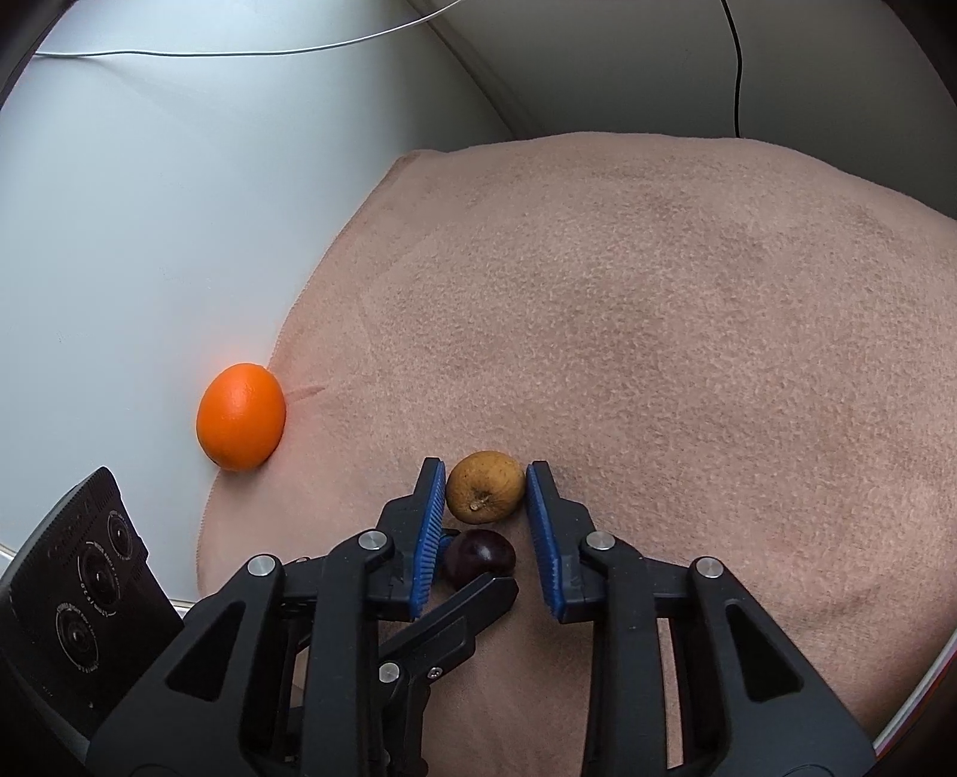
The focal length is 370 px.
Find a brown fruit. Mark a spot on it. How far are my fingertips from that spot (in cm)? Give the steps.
Where the fingertips would meet: pixel (483, 479), depth: about 12.9 cm
Brown fruit: pixel (486, 484), depth: about 11.4 cm
Ahead = object depth - fingertip depth = 11.4 - 12.9 = -1.5 cm
Right of the fingertips: about 0.1 cm
Down from the fingertips: about -0.3 cm
Total distance = sqrt(ahead^2 + right^2 + down^2) = sqrt((-1.5)^2 + 0.1^2 + (-0.3)^2) = 1.5 cm
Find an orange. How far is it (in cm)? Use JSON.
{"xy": [240, 419], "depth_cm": 19.8}
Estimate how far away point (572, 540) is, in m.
0.080
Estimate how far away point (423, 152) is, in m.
0.271
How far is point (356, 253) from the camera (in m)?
0.253
